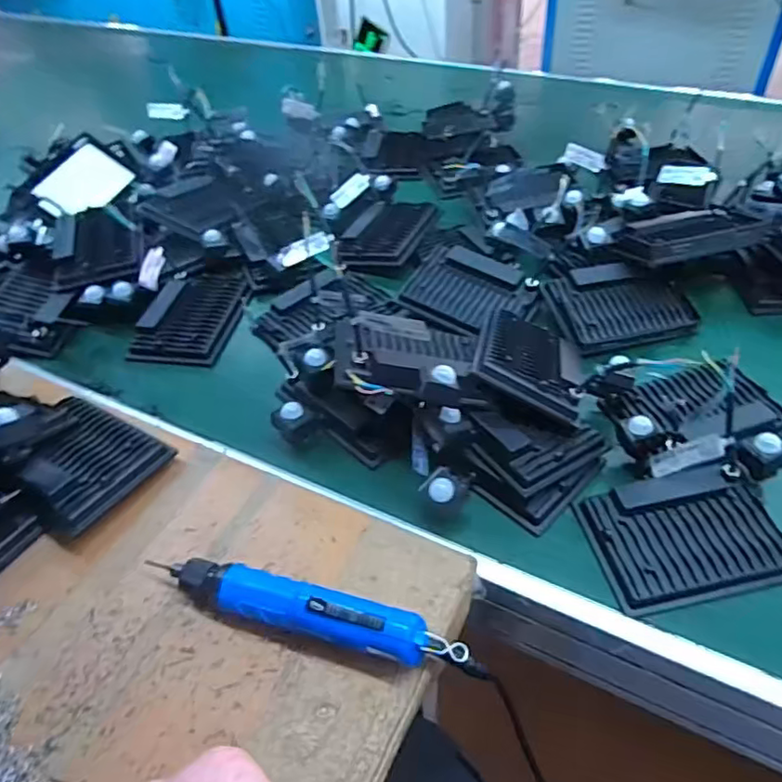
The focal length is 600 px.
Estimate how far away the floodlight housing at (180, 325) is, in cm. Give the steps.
Endpoints: (127, 358), (243, 273)
Actual span ≈ 21.2 cm
Apparent span = √((243 − 127)² + (358 − 273)²) = 144 px
Depth = focal length × actual span / apparent span = 600 × 21.2 / 144 = 88.3 cm
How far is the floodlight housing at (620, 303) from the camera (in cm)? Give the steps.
Endpoints: (556, 321), (684, 294)
Actual span ≈ 18.1 cm
Apparent span = √((684 − 556)² + (321 − 294)²) = 131 px
Depth = focal length × actual span / apparent span = 600 × 18.1 / 131 = 82.9 cm
